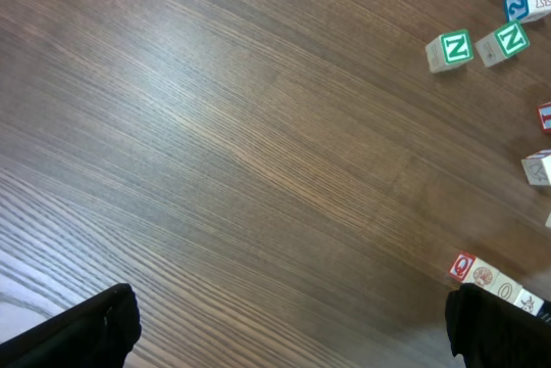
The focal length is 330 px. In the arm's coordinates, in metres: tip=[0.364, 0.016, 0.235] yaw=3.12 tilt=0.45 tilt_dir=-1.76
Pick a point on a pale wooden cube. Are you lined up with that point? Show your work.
Pale wooden cube: pixel (547, 165)
Going straight down, the gripper lands at: (276, 214)
Offset right in the image ~ 0.273 m
Offset up in the image ~ 0.054 m
Image right, in the arm's axes = (cos(yaw), sin(yaw)) = (cos(3.12), sin(3.12)) = (-1.000, 0.022)
Image up, in the arm's axes = (-sin(yaw), cos(yaw)) = (-0.022, -1.000)
Move = offset right * image right + offset up * image up = 0.273 * (-1.000, 0.022) + 0.054 * (-0.022, -1.000) = (-0.274, -0.048) m
Target = tip + move = (0.364, 0.016) + (-0.274, -0.048) = (0.090, -0.032) m
Distance to move = sqrt((-0.274)**2 + (-0.048)**2) = 0.278 m
Lined up (within 0.02 m)? 0.278 >= 0.02, so no
